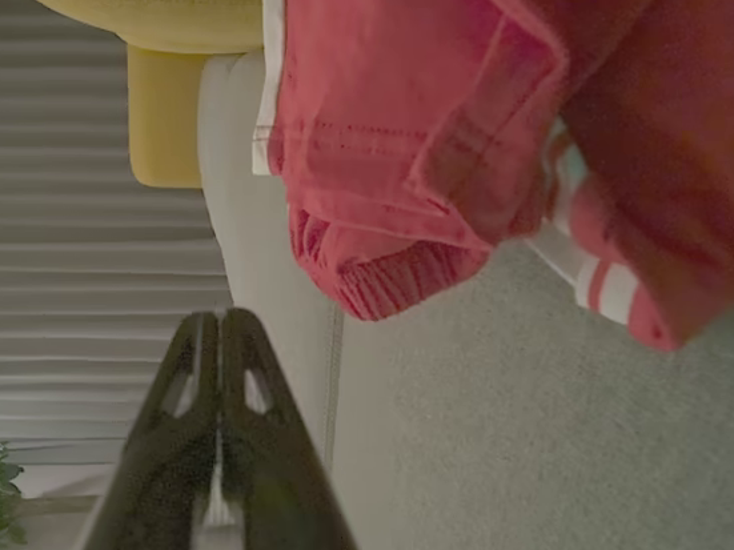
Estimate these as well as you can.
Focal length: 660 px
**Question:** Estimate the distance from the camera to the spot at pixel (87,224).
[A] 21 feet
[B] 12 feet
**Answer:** B

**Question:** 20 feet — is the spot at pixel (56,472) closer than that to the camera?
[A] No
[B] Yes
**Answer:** B

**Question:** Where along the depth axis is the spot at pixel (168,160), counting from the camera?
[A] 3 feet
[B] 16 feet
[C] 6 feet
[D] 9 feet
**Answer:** D

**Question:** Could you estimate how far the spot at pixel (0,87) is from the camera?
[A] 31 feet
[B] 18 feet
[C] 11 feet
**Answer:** C

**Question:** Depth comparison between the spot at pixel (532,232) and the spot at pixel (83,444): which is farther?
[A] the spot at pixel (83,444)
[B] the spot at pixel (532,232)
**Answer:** A

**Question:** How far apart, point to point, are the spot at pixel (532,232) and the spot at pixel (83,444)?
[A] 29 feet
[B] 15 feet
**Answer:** B

